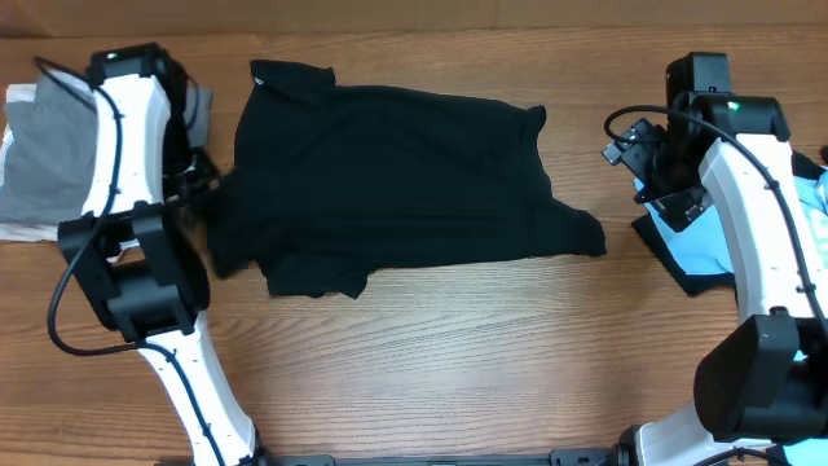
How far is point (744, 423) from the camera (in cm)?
45.8
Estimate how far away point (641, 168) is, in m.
0.722
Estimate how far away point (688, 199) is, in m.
0.714
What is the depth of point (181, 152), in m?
0.725
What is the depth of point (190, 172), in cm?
75.6
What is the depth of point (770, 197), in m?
0.488
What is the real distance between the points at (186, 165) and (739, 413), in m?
0.649
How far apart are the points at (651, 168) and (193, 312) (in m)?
0.531
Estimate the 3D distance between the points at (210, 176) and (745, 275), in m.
0.623
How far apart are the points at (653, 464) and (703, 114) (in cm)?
37.4
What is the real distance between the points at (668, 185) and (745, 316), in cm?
25.4
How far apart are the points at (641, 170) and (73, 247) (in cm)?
61.6
